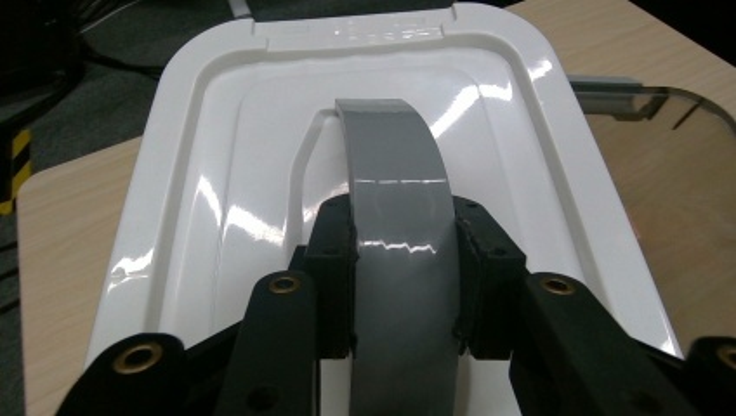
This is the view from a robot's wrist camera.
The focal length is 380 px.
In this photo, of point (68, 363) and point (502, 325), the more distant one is point (68, 363).
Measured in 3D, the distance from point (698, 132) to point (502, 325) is 29cm.
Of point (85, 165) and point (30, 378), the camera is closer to point (30, 378).
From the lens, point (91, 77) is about 141cm away.
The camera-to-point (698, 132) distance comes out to 26cm.
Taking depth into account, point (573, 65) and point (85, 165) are 58cm apart.
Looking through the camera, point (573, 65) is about 47cm away.
